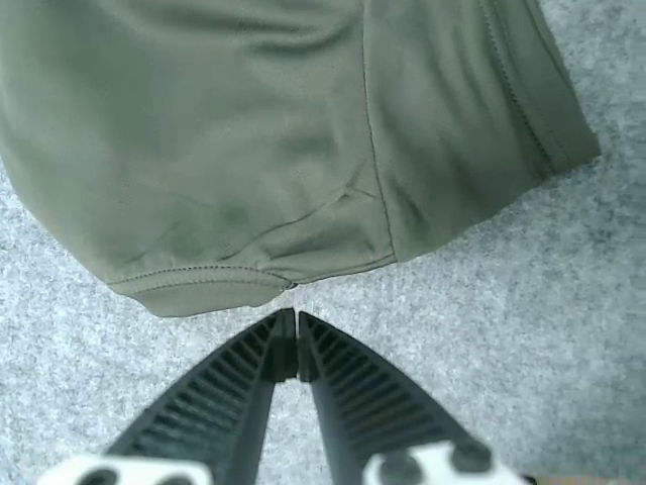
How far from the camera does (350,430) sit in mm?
87

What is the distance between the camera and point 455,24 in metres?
0.189

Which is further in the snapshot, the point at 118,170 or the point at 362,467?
the point at 118,170

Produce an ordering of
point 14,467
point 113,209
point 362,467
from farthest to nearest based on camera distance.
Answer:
point 14,467 → point 113,209 → point 362,467

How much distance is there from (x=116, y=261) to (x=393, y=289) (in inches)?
4.98

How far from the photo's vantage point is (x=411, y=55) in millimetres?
194

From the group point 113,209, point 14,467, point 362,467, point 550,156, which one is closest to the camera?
point 362,467

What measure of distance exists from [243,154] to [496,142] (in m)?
0.110

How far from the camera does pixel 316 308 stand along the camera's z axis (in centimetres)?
21.7

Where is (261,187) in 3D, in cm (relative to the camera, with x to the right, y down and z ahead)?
(-2.7, -2.6, 21.0)

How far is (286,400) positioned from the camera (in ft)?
0.742

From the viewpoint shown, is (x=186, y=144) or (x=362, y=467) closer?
(x=362, y=467)

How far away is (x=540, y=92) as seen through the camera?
18.3 cm

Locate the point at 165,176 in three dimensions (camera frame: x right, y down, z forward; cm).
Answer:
(-7.3, -3.1, 21.2)

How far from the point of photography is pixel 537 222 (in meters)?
0.191

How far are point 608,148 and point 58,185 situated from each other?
238mm

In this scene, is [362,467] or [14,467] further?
[14,467]

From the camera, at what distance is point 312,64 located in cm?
20.4

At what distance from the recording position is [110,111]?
0.209m

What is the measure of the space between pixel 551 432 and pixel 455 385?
4.4cm

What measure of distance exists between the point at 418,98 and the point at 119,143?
13.6 cm

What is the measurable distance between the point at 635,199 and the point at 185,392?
7.21 inches

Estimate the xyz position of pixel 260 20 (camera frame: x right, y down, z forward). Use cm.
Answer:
(-2.7, -10.0, 20.7)
